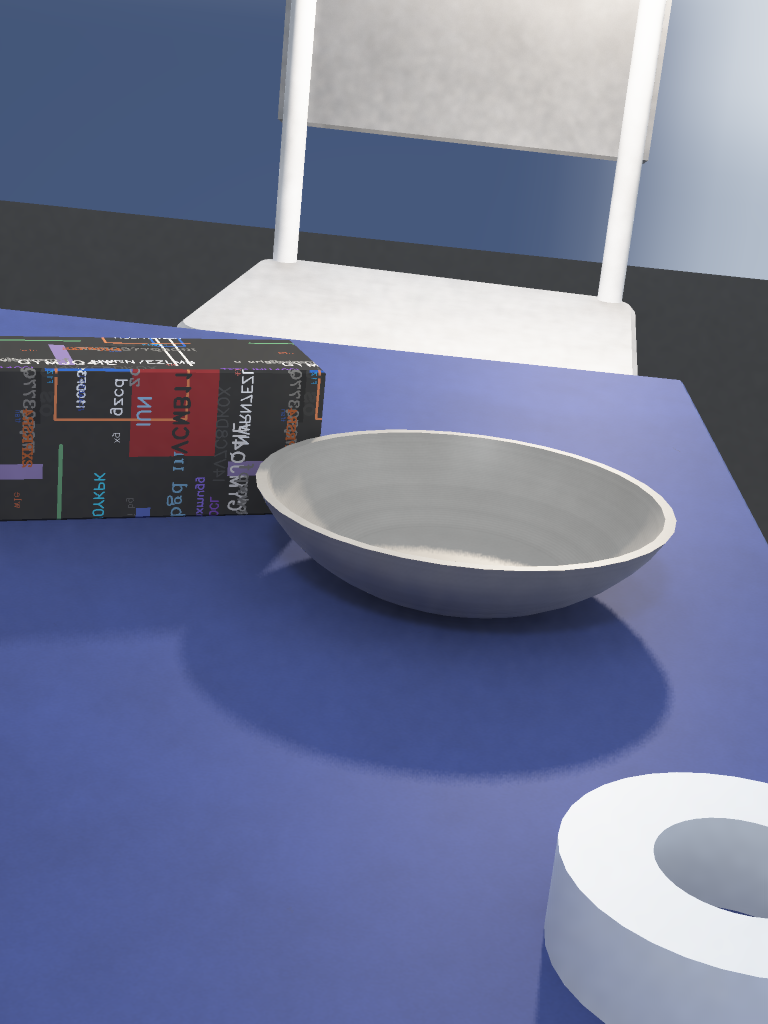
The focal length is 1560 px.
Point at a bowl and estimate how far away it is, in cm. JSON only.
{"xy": [463, 519], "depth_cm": 47.0}
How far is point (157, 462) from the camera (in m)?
0.456
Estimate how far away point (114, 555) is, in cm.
43.2
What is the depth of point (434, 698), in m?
0.366
